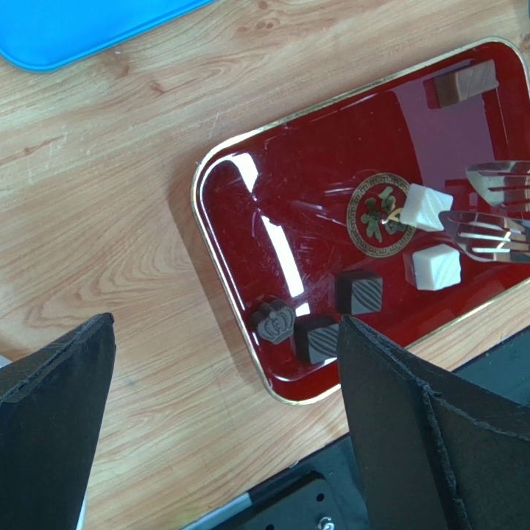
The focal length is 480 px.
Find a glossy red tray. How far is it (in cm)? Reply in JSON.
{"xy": [288, 182], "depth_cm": 29.0}
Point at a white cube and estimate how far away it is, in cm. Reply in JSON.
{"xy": [438, 258], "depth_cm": 31.4}
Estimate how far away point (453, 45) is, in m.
0.311
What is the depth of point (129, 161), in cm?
26.3
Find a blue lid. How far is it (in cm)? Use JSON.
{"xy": [46, 34], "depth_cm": 23.6}
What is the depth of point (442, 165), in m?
0.321
